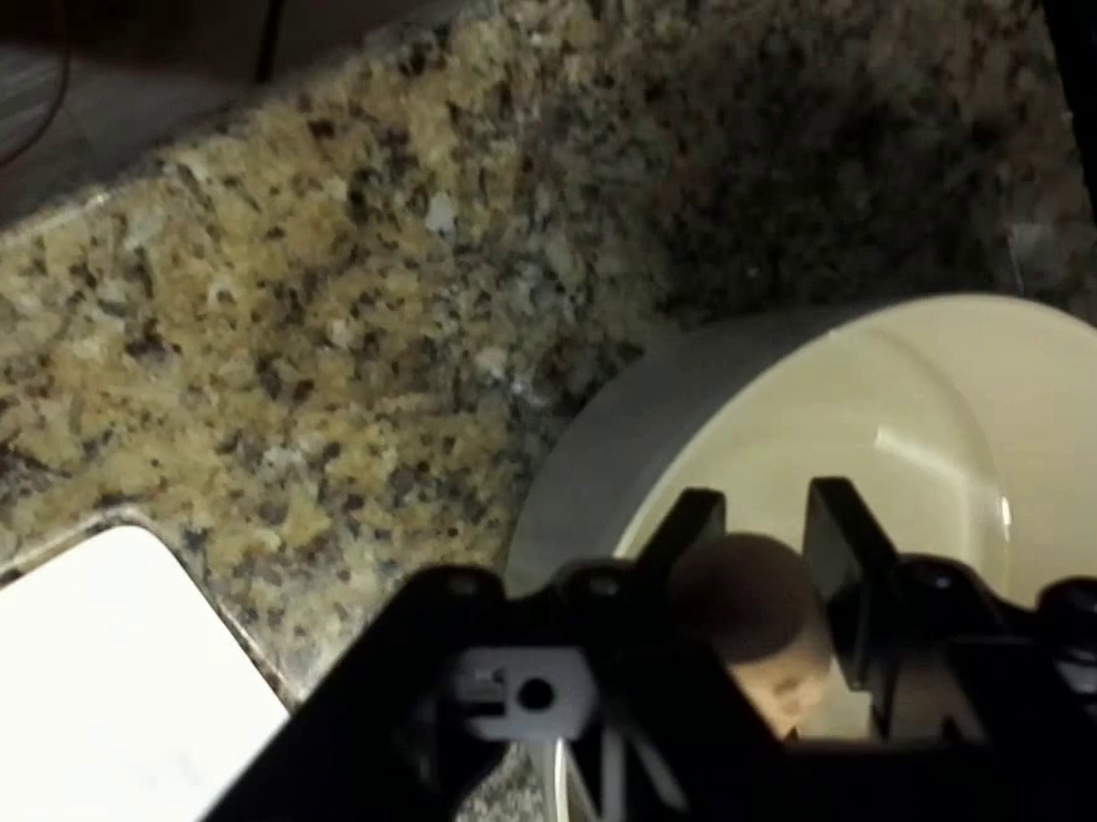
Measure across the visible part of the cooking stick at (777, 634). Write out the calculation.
Physical span ≈ 2.8 cm
Edge pixels: (696, 545), (826, 687)
Span in pixels = √((826 − 696)² + (687 − 545)²) = 193 px
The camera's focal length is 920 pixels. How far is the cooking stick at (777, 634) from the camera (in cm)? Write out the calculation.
Depth = focal length × physical span / span in pixels = 920 × 2.8 / 193 = 13.3 cm
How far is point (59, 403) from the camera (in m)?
0.279
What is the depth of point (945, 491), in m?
0.389
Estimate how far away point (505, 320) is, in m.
0.323
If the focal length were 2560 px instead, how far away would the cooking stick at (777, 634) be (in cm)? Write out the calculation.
Depth = focal length × physical span / span in pixels = 2560 × 2.8 / 193 = 37.1 cm
